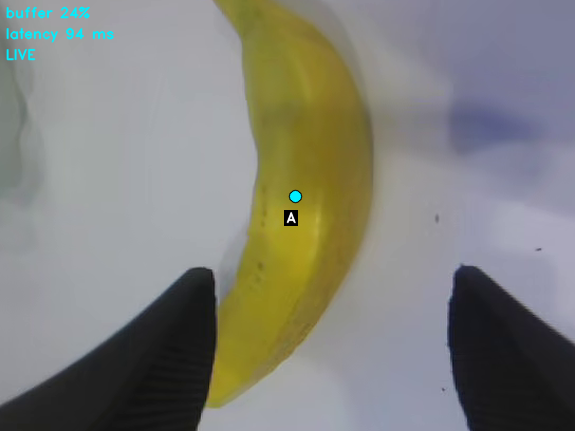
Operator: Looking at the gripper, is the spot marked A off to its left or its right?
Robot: left
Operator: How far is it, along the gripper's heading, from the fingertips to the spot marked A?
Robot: 4.3 cm
